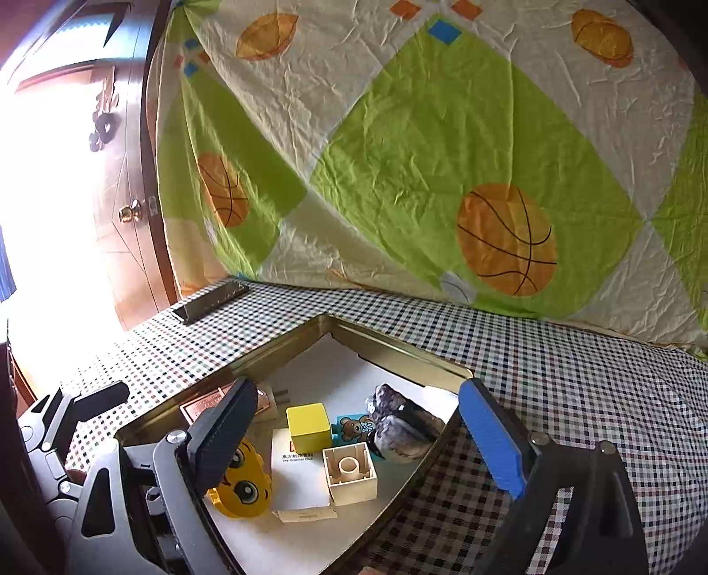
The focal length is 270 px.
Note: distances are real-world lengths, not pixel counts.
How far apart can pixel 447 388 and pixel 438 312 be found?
18.6 centimetres

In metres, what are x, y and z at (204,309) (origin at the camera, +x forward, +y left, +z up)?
(0.440, 0.278, -0.009)

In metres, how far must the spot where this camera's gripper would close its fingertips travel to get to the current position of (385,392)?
0.081

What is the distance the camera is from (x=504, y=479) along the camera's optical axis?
6.5 centimetres

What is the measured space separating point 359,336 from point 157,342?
0.335 m

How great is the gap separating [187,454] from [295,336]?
0.243 meters

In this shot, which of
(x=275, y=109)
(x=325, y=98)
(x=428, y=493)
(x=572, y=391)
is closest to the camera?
(x=428, y=493)

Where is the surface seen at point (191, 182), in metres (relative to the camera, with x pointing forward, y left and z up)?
(0.486, 0.374, 0.276)

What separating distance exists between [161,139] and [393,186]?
559 millimetres

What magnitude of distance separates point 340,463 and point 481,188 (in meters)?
0.343

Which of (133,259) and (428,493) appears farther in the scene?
(133,259)

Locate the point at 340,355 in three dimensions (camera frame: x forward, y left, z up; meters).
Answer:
(0.316, 0.020, -0.059)

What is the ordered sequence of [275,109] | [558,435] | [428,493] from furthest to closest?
[275,109], [558,435], [428,493]

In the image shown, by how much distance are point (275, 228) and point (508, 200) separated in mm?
385

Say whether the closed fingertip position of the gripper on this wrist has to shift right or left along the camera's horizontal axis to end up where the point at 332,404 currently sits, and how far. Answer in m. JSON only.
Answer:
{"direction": "left", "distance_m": 0.025}

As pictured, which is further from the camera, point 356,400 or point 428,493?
point 356,400

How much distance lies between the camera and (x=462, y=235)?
13.63 inches

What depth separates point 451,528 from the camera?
139 mm

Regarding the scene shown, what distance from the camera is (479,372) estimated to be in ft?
0.960

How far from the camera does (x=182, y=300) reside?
1.610ft

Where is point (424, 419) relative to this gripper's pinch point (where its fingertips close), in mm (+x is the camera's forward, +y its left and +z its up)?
(52, -48, -47)

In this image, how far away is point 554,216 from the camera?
0.914 feet

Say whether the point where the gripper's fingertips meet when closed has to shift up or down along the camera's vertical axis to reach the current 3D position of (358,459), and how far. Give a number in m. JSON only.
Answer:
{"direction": "down", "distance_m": 0.071}

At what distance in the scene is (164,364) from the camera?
310 millimetres

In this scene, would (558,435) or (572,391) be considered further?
(572,391)

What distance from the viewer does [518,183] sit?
28.1cm

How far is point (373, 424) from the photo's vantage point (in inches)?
7.75
